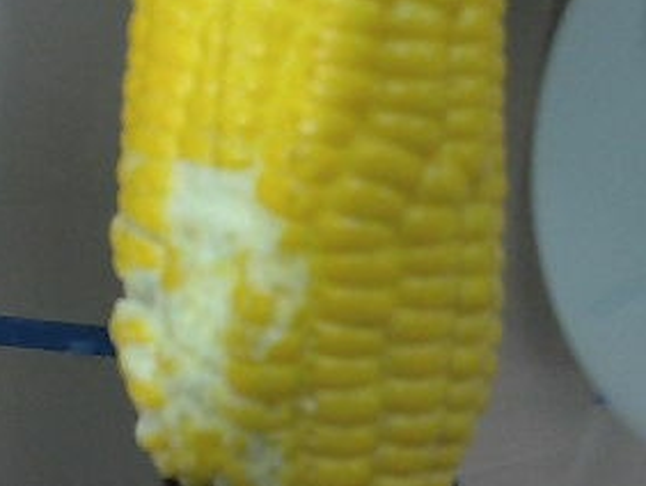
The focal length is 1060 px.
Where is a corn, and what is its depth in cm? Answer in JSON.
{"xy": [308, 230], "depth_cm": 11.4}
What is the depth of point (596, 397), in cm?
38.1
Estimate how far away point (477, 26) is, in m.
0.116
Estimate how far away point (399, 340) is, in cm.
11.8
